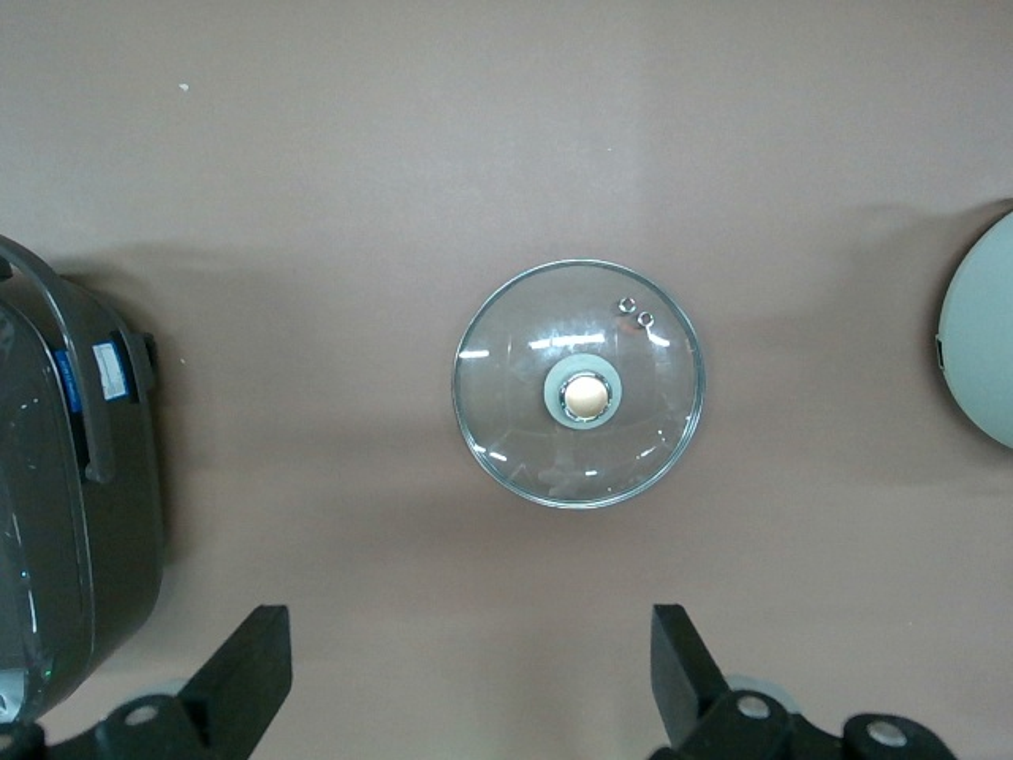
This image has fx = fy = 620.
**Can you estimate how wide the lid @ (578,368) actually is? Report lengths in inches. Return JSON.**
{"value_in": 9.4}

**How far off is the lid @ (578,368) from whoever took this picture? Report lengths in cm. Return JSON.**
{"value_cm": 55.3}

